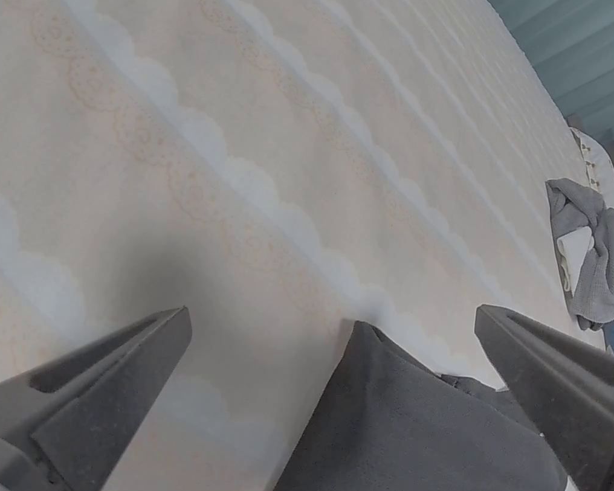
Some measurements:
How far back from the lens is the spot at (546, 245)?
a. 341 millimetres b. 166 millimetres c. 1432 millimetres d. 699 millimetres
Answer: a. 341 millimetres
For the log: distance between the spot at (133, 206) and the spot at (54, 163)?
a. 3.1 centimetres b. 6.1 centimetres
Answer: a. 3.1 centimetres
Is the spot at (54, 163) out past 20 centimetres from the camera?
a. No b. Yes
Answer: a. No
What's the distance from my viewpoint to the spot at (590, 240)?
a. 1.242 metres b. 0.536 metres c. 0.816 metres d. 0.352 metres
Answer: d. 0.352 metres
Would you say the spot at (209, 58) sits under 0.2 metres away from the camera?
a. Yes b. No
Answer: a. Yes
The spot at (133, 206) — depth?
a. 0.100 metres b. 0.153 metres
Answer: a. 0.100 metres
